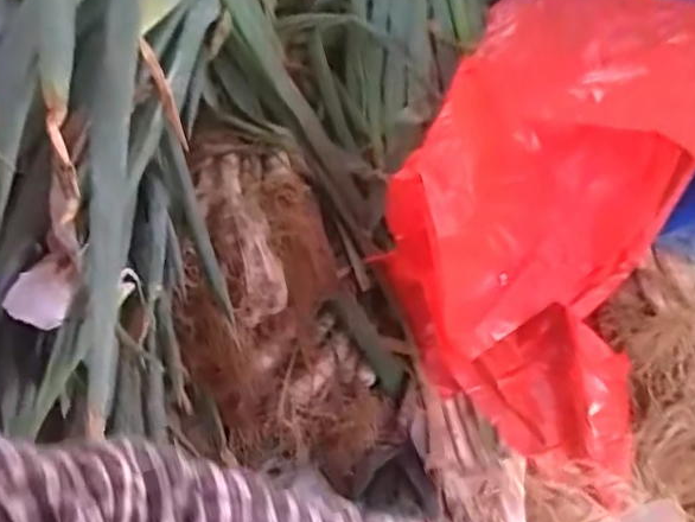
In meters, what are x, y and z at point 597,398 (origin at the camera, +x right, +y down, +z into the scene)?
(0.243, 0.134, 0.654)

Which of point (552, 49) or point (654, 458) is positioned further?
point (552, 49)

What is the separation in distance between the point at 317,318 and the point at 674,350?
0.35m

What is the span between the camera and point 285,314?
2.265 feet

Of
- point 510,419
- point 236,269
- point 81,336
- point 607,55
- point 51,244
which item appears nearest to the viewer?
point 81,336

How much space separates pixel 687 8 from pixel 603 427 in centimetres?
45.0

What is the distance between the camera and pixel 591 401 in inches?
25.79

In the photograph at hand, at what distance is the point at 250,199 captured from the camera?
2.093ft

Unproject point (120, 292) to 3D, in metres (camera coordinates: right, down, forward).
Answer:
(-0.152, 0.022, 0.457)

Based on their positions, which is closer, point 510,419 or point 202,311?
point 202,311

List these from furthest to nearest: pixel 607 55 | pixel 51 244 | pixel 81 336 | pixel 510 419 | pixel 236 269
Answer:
1. pixel 607 55
2. pixel 510 419
3. pixel 236 269
4. pixel 51 244
5. pixel 81 336

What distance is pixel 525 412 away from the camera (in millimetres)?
673

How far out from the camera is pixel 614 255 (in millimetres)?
669

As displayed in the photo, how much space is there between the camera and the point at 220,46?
0.72 m

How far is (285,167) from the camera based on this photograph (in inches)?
25.69

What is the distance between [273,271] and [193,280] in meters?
0.07

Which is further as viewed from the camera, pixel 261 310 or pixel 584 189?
pixel 584 189

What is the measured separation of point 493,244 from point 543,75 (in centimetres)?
21.0

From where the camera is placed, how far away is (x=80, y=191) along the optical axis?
1.548 ft

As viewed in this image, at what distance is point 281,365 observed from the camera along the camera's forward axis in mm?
704

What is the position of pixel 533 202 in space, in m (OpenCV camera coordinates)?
(0.201, -0.063, 0.738)

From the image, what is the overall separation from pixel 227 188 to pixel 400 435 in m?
0.34

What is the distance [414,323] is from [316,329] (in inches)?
4.25
